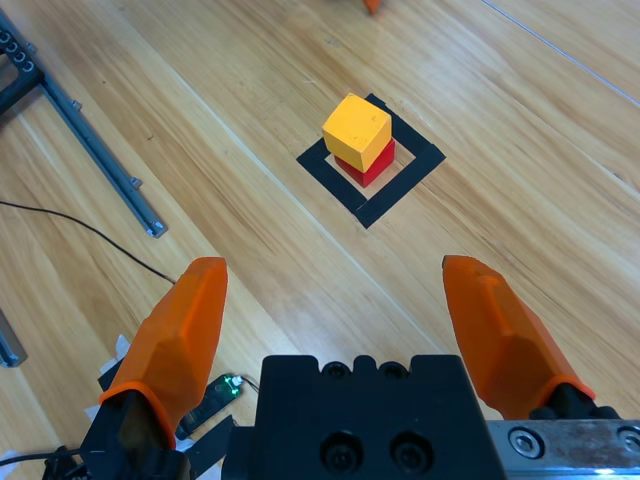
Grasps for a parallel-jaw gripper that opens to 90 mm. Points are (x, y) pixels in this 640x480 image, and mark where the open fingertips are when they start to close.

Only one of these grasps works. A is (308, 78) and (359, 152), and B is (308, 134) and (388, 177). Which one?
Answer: B

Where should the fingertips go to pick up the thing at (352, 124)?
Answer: [[320, 156], [398, 132]]

